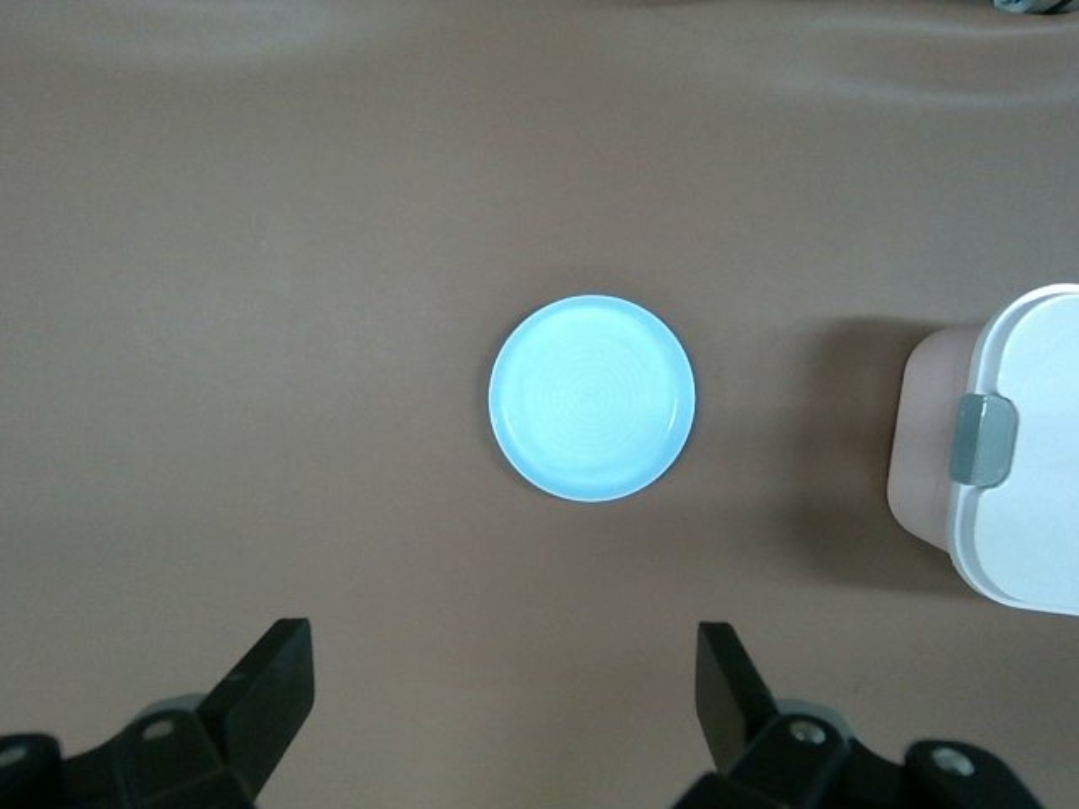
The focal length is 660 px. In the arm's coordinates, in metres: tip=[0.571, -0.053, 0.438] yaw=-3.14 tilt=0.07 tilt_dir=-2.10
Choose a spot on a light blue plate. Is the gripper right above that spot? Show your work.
Light blue plate: pixel (594, 396)
Going straight down, the gripper lands at: (517, 468)
Offset right in the picture ~ 0.071 m
Offset up in the picture ~ 0.064 m
Picture right, in the arm's axes = (cos(yaw), sin(yaw)) = (cos(-3.14), sin(-3.14)) = (-1.000, -0.002)
Picture up, in the arm's axes = (-sin(yaw), cos(yaw)) = (0.002, -1.000)
Move = offset right * picture right + offset up * picture up = 0.071 * (-1.000, -0.002) + 0.064 * (0.002, -1.000) = (-0.071, -0.064) m
New position = tip + move = (0.571, -0.053) + (-0.071, -0.064) = (0.500, -0.117) m
Length of the move = sqrt((-0.071)**2 + (-0.064)**2) = 0.096 m
Lined up (within 0.02 m)? 0.096 >= 0.02, so no
